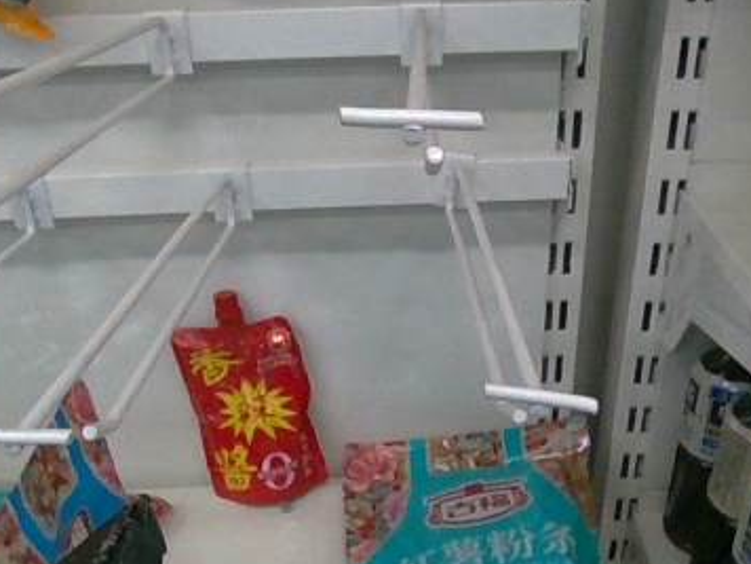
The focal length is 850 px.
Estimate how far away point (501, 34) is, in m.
0.516
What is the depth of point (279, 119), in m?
0.548
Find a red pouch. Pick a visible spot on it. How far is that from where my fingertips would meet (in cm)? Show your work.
Where the fingertips would meet: at (501, 541), depth ≈ 10.0 cm
Red pouch: at (247, 381), depth ≈ 64.4 cm
Forward = object depth − fingertip depth = 64.4 − 10.0 = 54.4 cm
Right of the fingertips ≈ -14.5 cm
Down from the fingertips ≈ 0.1 cm
Straight-line distance = √(forward² + right² + down²) = √(54.4² + (-14.5)² + 0.1²) = 56.3 cm
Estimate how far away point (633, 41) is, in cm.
57.7
